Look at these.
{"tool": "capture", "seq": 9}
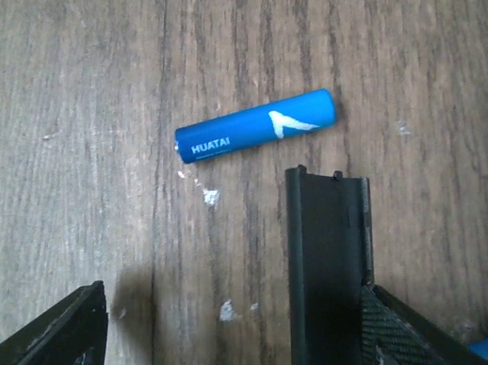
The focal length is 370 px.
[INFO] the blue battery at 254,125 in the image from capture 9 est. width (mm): 10
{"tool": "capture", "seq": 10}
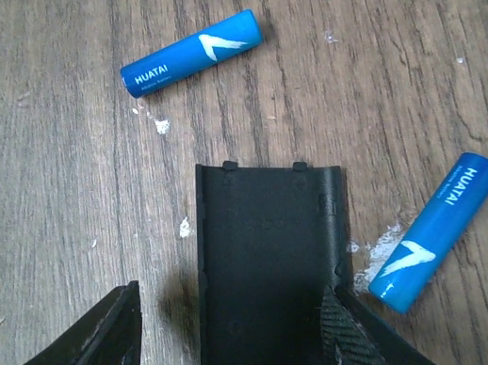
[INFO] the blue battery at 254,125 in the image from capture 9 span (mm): 43
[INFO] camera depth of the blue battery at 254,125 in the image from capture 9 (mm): 97
